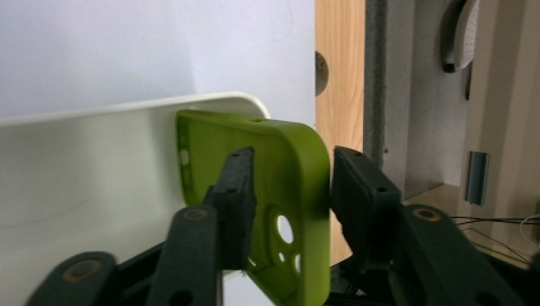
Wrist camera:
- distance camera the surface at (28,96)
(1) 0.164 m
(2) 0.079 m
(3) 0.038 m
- (1) 0.164 m
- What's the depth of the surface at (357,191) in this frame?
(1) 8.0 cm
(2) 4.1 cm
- (1) 8.0 cm
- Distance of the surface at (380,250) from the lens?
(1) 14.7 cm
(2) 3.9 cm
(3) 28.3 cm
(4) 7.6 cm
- (4) 7.6 cm
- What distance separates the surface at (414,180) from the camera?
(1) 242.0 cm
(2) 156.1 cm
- (2) 156.1 cm
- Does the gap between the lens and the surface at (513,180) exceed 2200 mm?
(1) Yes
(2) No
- (2) No
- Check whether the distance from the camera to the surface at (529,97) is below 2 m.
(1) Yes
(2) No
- (1) Yes
